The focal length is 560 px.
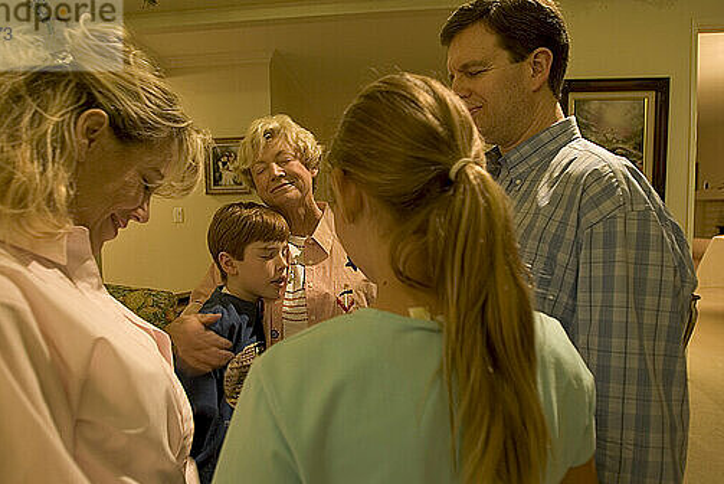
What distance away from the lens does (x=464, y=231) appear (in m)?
0.38

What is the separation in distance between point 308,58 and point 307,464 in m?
2.47

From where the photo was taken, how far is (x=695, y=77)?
99.0 inches

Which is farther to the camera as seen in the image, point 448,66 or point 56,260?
point 448,66

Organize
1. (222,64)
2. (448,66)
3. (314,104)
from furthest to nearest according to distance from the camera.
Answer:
(222,64)
(314,104)
(448,66)

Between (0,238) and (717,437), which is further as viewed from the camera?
(717,437)

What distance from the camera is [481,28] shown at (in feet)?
2.50

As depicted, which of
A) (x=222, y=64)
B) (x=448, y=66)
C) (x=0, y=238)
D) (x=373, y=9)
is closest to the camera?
(x=0, y=238)

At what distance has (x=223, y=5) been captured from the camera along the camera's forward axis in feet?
7.58

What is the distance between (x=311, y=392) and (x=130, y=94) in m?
0.29

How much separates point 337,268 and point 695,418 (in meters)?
2.00

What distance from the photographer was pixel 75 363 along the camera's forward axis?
1.30 feet

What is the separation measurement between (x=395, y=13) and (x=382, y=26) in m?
0.08

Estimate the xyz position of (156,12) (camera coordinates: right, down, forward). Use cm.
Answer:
(-41, -45, 111)

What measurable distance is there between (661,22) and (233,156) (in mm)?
1894

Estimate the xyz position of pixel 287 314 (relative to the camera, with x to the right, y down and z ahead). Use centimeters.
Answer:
(-14, 13, 102)

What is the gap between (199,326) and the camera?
0.83 m

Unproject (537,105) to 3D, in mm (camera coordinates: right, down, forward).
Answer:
(240, -186, 786)

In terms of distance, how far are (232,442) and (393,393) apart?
111 mm

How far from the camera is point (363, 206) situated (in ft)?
1.38

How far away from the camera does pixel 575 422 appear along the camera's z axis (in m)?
0.45

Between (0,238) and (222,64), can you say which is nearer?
(0,238)

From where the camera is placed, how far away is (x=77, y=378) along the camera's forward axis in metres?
0.39
